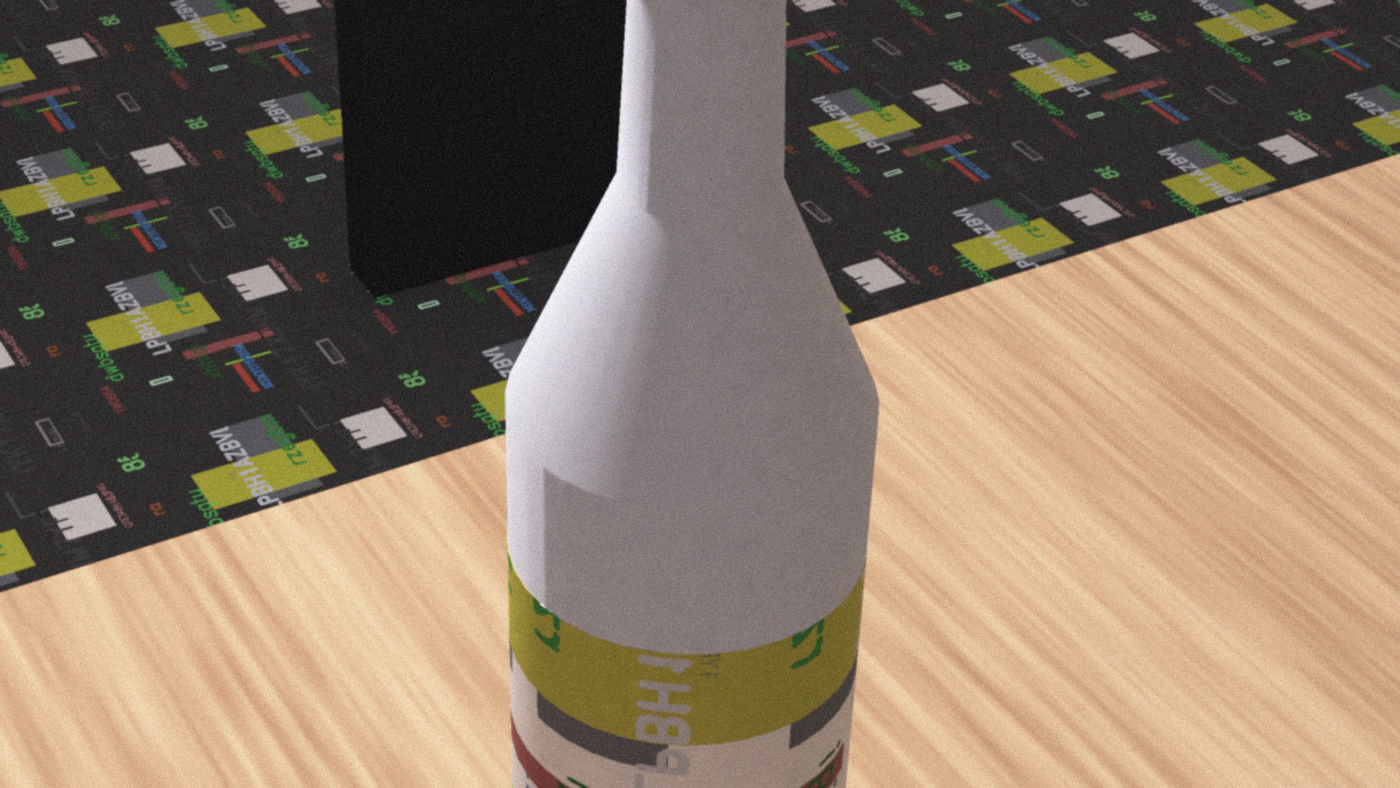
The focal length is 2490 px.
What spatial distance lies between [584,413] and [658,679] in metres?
0.060

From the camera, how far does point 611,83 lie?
206.1 cm

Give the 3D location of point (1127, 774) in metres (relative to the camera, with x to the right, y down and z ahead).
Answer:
(0.118, 0.105, 0.686)

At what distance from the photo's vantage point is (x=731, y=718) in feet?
1.665

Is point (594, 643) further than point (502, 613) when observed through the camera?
No

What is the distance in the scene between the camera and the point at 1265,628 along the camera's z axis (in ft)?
2.423

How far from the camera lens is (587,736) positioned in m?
0.516

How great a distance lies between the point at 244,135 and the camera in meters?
2.265

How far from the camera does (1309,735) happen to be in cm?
70.1

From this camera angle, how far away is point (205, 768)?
0.677 m

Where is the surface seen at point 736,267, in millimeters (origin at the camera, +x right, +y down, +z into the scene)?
(7, -24, 466)

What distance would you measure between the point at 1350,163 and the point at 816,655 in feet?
6.183

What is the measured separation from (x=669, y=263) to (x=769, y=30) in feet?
0.158

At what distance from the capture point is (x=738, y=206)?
18.24 inches

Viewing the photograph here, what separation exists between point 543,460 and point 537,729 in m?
0.073

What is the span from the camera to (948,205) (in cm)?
220.3

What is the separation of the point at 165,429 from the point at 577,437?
147.0 cm

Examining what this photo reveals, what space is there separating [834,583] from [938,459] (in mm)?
303

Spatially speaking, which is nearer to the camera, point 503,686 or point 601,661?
point 601,661

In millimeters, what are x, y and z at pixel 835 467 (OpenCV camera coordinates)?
(26, 14, 485)
